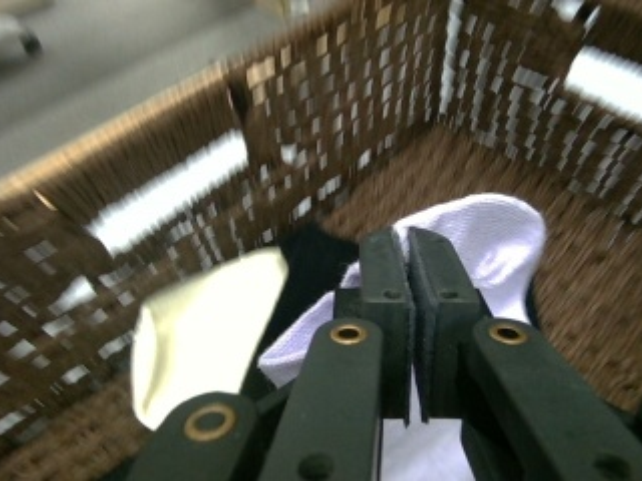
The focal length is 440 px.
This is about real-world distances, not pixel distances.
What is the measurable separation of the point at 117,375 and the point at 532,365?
220 millimetres

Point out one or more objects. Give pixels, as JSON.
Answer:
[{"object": "white sock", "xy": [492, 235]}]

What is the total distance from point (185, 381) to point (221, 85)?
0.435 ft

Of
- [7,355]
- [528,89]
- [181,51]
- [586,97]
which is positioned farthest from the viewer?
[181,51]

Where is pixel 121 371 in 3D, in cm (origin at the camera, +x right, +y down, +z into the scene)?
(-10.1, 6.7, 22.9)

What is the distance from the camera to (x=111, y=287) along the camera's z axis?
0.665 feet

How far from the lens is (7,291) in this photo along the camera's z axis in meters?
0.17

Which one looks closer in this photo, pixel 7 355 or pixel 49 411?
pixel 7 355

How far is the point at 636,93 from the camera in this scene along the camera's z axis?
0.644 ft

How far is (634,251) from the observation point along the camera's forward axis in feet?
0.76

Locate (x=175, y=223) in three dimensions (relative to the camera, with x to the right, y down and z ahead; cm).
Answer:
(-6.7, -0.8, 20.8)

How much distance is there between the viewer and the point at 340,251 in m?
0.20

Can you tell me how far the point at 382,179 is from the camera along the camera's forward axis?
0.29m

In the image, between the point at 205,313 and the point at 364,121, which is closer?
the point at 205,313

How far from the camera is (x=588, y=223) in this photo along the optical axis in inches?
9.74

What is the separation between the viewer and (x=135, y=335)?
8.86 inches

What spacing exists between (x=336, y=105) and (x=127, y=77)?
142.7 centimetres

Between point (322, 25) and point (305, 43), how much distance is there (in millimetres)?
12
